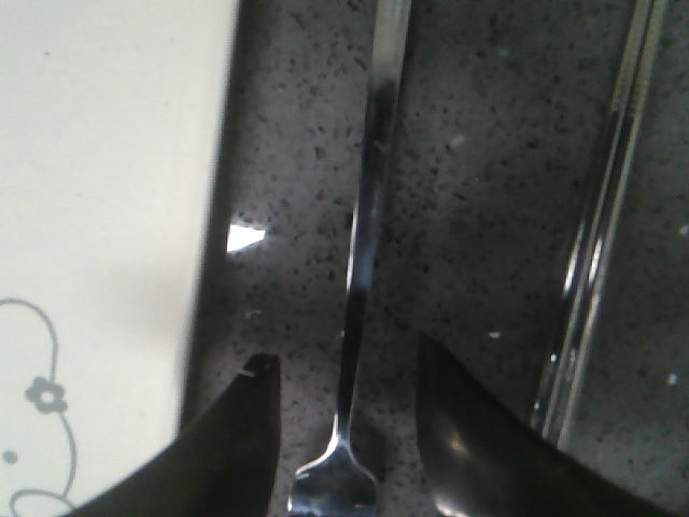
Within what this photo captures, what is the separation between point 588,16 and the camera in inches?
5.36

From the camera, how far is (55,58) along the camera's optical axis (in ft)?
0.453

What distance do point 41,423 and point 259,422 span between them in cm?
10.0

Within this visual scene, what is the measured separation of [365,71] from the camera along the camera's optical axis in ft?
0.455

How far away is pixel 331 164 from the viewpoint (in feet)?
0.469

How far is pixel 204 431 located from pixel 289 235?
0.236ft

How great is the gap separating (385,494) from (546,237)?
90 millimetres

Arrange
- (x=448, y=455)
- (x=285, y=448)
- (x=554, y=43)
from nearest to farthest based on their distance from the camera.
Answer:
(x=448, y=455), (x=554, y=43), (x=285, y=448)

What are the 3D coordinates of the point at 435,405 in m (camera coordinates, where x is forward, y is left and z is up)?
(0.100, -0.018, -0.030)

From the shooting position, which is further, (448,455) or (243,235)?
(243,235)

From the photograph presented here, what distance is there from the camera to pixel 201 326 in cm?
15.2

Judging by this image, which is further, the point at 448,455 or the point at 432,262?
the point at 432,262

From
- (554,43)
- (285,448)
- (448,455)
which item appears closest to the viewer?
(448,455)

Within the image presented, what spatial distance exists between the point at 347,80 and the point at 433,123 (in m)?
0.025

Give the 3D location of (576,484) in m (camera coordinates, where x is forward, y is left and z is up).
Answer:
(0.066, -0.029, -0.029)

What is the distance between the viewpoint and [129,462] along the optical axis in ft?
0.521

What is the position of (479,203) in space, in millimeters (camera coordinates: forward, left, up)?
(145, -38, 12)

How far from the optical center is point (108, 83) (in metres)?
0.139

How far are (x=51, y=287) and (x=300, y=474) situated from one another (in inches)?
3.46

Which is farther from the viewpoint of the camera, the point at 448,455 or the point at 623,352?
the point at 623,352

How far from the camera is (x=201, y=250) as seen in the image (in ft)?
0.477

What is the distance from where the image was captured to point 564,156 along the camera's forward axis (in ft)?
0.466

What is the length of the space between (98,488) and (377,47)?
15.1 centimetres
